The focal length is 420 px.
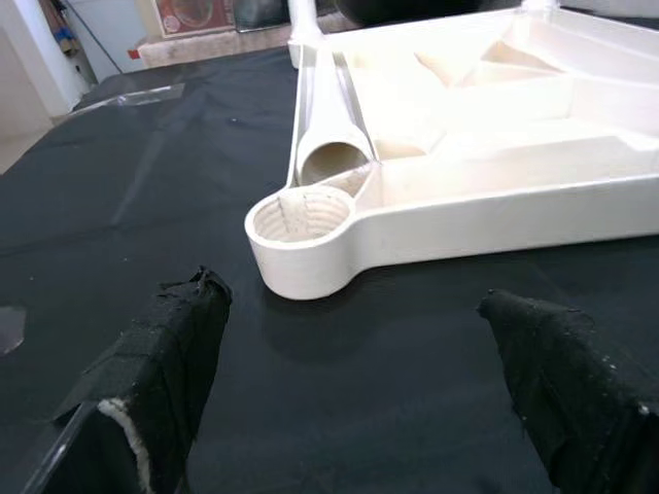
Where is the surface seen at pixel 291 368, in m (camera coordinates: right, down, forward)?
(-0.016, 0.048, 0.164)

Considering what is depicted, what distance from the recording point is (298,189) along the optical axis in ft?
0.660

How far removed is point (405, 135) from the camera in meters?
0.286

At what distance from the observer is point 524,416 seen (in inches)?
3.36

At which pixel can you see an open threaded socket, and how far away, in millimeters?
(301, 218), 205 millimeters

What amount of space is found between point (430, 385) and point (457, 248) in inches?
2.76

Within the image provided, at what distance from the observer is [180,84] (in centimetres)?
57.5

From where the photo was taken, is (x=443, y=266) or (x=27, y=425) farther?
(x=443, y=266)

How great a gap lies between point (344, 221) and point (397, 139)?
0.419ft

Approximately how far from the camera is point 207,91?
53.0 centimetres

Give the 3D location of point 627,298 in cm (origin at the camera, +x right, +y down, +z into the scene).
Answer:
(12.0, 2.1, 17.0)

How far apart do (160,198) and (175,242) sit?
0.219 ft

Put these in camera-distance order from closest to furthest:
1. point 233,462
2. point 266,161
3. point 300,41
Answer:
point 233,462 < point 266,161 < point 300,41

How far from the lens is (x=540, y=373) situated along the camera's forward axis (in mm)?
80

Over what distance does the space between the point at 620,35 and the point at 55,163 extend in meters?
0.521

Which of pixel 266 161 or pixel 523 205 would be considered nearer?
pixel 523 205

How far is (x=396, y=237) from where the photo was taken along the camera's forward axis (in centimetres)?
18.8

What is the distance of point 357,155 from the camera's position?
0.239 meters
